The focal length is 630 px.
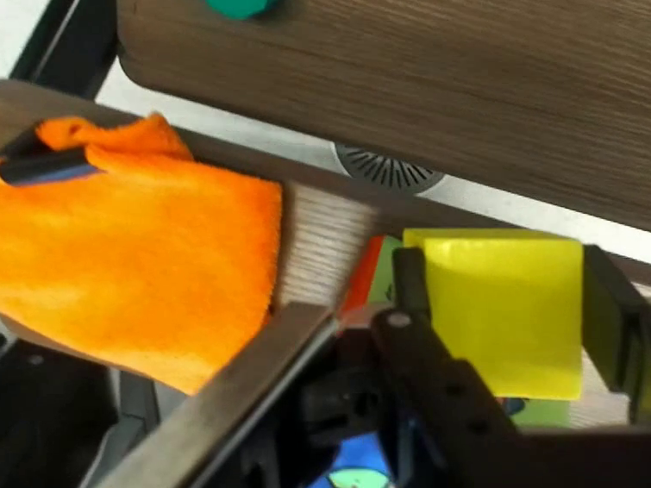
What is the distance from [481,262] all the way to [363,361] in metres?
0.049

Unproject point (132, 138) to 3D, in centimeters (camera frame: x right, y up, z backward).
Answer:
(-6.6, 3.7, -22.6)

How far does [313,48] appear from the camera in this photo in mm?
345

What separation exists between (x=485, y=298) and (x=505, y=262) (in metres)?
0.010

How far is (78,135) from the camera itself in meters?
0.231

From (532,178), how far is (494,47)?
80mm

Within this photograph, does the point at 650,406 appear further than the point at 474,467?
Yes

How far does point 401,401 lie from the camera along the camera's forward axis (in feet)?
0.334

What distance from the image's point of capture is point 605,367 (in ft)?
0.463

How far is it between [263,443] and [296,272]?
0.172 metres

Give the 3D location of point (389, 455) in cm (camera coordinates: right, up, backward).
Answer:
(1.2, -4.0, -12.0)

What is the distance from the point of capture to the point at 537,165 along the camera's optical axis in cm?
34.7

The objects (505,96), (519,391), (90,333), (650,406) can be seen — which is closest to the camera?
(650,406)

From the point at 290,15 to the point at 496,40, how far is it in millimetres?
110

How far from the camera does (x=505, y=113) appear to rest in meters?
0.335

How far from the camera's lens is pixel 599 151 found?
0.332 meters

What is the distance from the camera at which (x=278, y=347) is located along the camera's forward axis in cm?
11.6

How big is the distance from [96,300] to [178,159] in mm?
90

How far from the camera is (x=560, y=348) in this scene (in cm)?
15.2

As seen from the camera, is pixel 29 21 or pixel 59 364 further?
pixel 59 364

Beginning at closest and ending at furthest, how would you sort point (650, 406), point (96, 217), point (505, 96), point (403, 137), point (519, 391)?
point (650, 406) < point (519, 391) < point (96, 217) < point (505, 96) < point (403, 137)

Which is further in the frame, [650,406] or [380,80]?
[380,80]

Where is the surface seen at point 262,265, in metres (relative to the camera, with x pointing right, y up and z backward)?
(-0.024, -0.008, -0.250)
